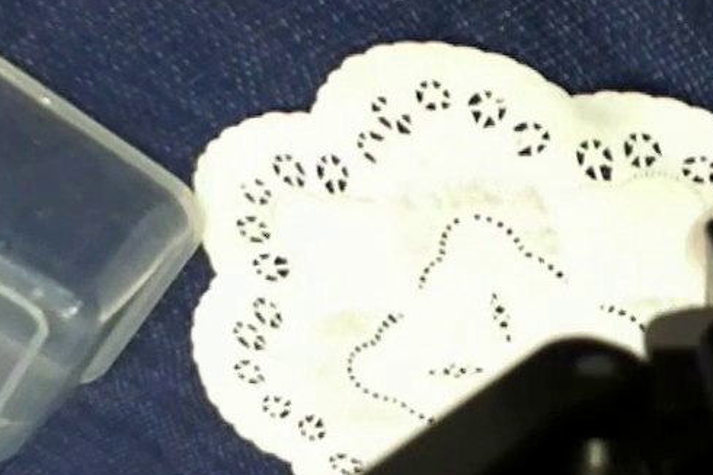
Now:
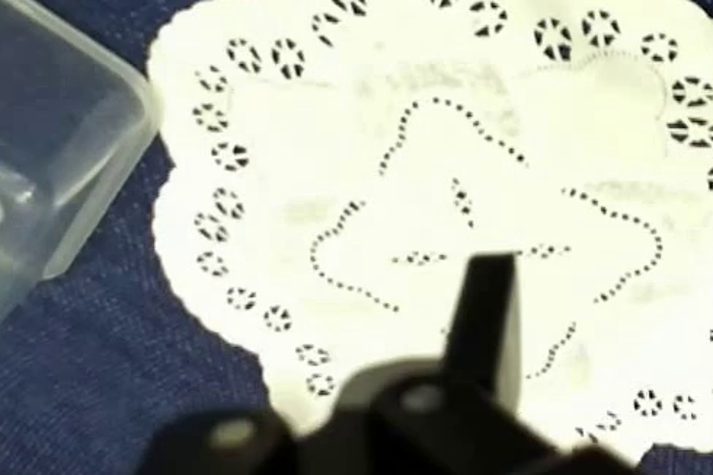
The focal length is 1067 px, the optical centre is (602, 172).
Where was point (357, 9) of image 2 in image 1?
[402, 128]
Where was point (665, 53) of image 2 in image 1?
[706, 174]
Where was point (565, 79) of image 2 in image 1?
[606, 198]
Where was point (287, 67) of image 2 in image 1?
[331, 182]
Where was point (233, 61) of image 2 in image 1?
[278, 176]
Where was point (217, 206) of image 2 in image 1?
[256, 315]
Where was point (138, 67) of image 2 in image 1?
[185, 180]
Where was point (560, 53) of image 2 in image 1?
[602, 173]
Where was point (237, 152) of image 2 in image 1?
[278, 263]
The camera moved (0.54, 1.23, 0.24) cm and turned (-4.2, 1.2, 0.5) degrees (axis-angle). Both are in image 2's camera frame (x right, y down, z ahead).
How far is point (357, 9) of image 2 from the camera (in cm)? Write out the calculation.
In image 1: (402, 128)
Lens distortion: small
With the camera's turn undone = (402, 128) rotated by (4.2, -1.2, -0.5) degrees = (377, 51)
Disparity in y = 51 − 9 = 42 px
Pixels from centre = 51 − 172 = -121 px
Depth = (focal length × move down − pixels from centre × move ahead) / disparity = (1067 × 1.23 − (-121) × 0.24) / 42 = (1312.41 − (-29.04)) / 42 = 1341.45 / 42 = 31.9 cm
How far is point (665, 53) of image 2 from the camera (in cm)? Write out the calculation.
In image 1: (706, 174)
Lens distortion: small
With the camera's turn undone = (706, 174) rotated by (4.2, -1.2, -0.5) degrees = (683, 95)
Disparity in y = 95 − 53 = 42 px
Pixels from centre = 95 − 172 = -77 px
Depth = (focal length × move down − pixels from centre × move ahead) / disparity = (1067 × 1.23 − (-77) × 0.24) / 42 = (1312.41 − (-18.48)) / 42 = 1330.89 / 42 = 31.7 cm
